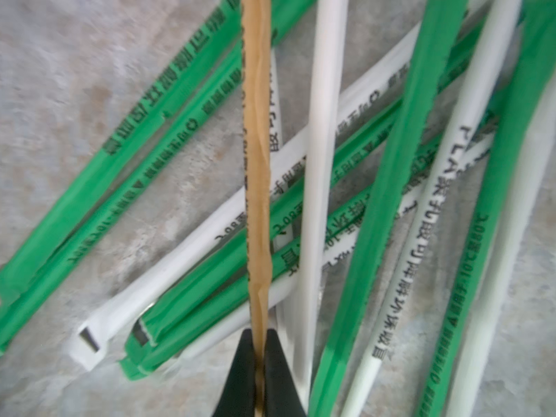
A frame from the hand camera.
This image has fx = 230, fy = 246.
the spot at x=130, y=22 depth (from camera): 0.08 m
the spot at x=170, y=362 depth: 0.11 m
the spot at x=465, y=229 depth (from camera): 0.11 m
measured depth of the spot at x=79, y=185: 0.08 m
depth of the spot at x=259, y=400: 0.07 m
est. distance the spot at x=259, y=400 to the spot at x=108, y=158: 0.09 m
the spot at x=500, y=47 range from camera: 0.07 m
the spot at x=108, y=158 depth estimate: 0.08 m
